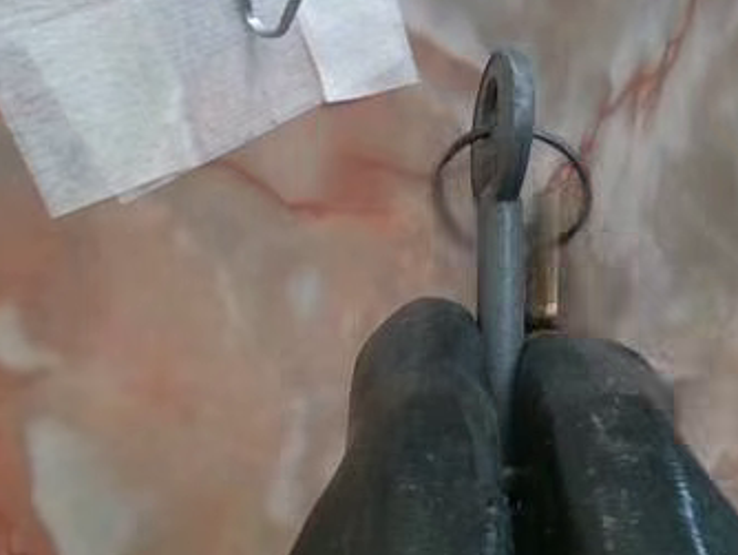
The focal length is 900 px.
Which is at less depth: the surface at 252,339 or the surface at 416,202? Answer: surface at 252,339
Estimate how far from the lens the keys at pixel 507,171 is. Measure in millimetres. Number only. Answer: 97
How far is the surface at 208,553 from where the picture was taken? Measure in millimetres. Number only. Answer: 194
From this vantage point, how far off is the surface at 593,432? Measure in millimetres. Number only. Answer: 68
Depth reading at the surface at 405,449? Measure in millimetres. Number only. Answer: 65
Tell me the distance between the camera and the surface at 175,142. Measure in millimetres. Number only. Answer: 175
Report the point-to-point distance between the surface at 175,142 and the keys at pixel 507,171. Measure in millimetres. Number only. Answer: 94
